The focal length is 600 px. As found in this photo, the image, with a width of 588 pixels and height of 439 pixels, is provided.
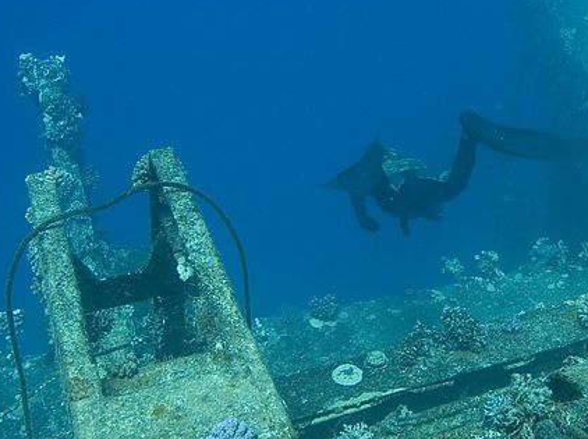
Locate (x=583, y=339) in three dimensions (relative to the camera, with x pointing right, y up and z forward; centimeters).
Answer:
(298, -124, 585)

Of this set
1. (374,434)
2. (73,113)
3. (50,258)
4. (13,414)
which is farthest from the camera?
(73,113)

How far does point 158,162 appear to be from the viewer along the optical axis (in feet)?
17.5

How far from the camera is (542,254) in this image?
13.4m

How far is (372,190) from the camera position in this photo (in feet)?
36.6

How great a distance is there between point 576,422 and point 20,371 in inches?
145

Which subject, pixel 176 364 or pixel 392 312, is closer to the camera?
pixel 176 364

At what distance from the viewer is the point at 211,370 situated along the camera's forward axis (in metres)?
3.73

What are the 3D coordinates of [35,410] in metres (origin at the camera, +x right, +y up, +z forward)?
(-3.74, -2.80, 9.49)

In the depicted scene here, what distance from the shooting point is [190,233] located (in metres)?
4.51

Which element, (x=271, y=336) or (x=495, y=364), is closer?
(x=495, y=364)

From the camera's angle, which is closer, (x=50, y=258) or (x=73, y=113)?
(x=50, y=258)

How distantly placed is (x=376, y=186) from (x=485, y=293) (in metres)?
2.81

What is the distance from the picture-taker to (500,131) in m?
9.91

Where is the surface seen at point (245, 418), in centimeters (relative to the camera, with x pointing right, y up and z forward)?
(-24, -106, 330)

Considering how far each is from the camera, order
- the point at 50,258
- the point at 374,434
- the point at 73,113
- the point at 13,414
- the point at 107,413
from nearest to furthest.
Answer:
the point at 107,413 → the point at 50,258 → the point at 374,434 → the point at 13,414 → the point at 73,113

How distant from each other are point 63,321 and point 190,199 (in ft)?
4.11

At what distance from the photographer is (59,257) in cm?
466

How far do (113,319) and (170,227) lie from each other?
2990mm

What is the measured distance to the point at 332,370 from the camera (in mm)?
6166

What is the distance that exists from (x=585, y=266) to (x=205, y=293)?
30.1 ft

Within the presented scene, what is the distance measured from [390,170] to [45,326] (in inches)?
336

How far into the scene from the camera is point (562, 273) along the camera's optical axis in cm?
1095
